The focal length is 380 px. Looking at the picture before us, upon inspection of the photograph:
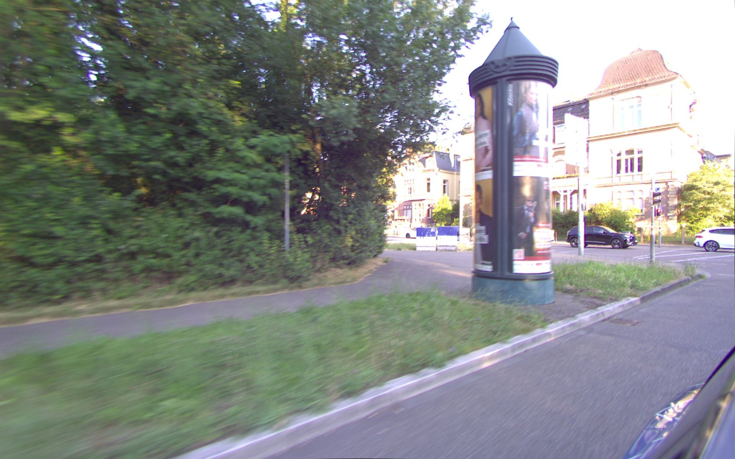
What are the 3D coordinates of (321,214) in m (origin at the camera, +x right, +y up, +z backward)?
(-1.18, 0.30, -10.97)

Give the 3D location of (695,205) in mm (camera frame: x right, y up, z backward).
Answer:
(30344, 1730, -34668)

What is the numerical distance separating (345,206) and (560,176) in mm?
39837

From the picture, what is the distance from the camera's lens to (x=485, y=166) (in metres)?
7.27

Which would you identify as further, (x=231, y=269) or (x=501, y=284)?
(x=231, y=269)

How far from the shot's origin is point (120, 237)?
6.98m

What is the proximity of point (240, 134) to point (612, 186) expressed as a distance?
42.3 metres

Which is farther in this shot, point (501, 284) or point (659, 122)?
point (659, 122)

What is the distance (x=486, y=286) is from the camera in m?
7.18

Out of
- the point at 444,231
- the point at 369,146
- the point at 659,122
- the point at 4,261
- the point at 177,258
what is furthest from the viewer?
the point at 659,122

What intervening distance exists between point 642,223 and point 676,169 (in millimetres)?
5493

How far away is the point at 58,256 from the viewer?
625cm

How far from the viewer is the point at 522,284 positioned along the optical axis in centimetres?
683

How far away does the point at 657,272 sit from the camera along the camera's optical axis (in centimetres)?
1014

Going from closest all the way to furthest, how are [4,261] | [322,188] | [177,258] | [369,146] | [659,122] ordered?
[4,261]
[177,258]
[322,188]
[369,146]
[659,122]

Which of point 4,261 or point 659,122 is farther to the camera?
point 659,122

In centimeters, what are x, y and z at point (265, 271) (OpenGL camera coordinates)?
(-217, -99, -849)

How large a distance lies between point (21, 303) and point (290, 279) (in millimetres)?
4629

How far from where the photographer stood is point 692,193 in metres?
34.4

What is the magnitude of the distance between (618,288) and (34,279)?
1081cm

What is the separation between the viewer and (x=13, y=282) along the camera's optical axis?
5897 mm

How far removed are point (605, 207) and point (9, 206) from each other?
42.6 metres

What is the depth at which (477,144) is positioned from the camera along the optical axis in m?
7.50
